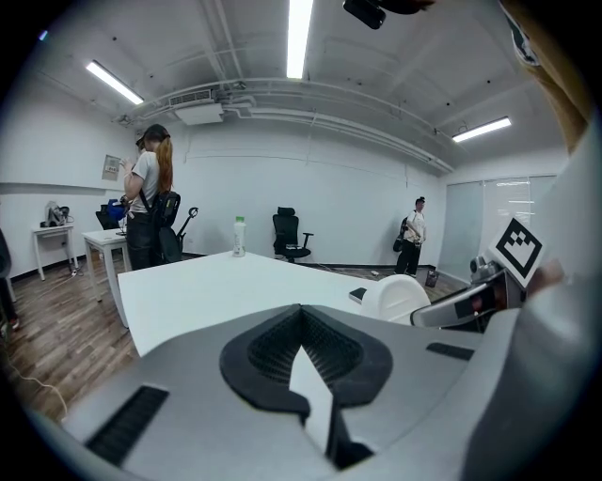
At what distance from the camera does the spot at (360, 181) appear, in meters? Answer in JSON. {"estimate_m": 2.77}
What's the z-distance of the spot at (198, 201) from the camera, in meters? Answer in JSON. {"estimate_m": 2.46}
Is the dish at (395, 296) less than 0.35 m out from the lens? Answer in JSON. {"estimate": true}
Of the spot at (285, 107) and the spot at (411, 255), which lies nearer to the camera? Answer in JSON. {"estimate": "spot at (285, 107)"}
From this vantage point, how far off is the spot at (263, 181), in meters? Answer in JSON. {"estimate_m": 2.58}
How far from the dish at (395, 296) is the spot at (218, 188), in meters? Answer in JSON. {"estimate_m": 3.08}
